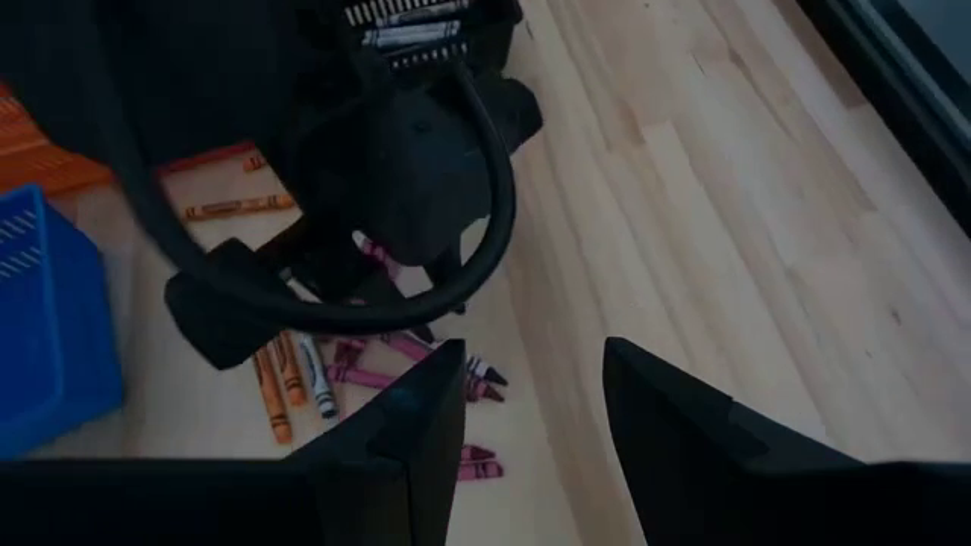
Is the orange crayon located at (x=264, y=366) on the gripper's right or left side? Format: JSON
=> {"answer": "left"}
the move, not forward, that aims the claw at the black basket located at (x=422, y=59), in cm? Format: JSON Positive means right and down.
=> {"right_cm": -5.8, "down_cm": -7.5}
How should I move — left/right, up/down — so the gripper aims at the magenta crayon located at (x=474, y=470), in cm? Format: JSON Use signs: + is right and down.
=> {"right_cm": -2.0, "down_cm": 13.6}
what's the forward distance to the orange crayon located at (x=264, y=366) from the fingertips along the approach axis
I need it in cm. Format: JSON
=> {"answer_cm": 16.2}
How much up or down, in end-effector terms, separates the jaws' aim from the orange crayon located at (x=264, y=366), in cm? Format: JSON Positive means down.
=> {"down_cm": 10.1}
